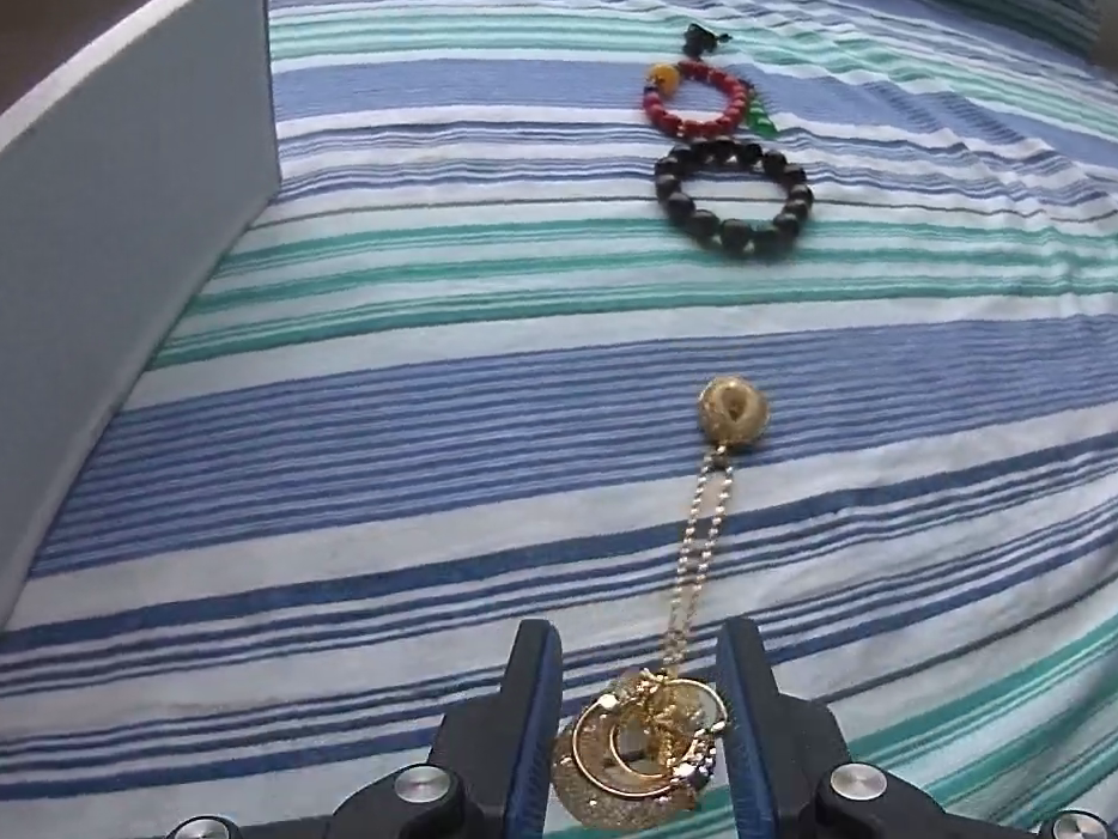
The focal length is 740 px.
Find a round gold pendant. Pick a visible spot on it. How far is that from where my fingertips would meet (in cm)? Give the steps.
Where the fingertips would meet: pixel (632, 648), depth ~ 13.1 cm
Round gold pendant: pixel (733, 414), depth ~ 22.9 cm
Ahead = object depth - fingertip depth = 22.9 - 13.1 = 9.8 cm
Right of the fingertips ~ 3.1 cm
Down from the fingertips ~ -4.8 cm
Total distance = sqrt(ahead**2 + right**2 + down**2) = sqrt(9.8**2 + 3.1**2 + (-4.8)**2) = 11.3 cm
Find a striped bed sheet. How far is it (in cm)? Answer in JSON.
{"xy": [1000, 442], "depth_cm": 25.3}
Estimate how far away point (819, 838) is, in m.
0.072
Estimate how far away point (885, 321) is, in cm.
27.6
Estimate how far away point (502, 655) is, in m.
0.173
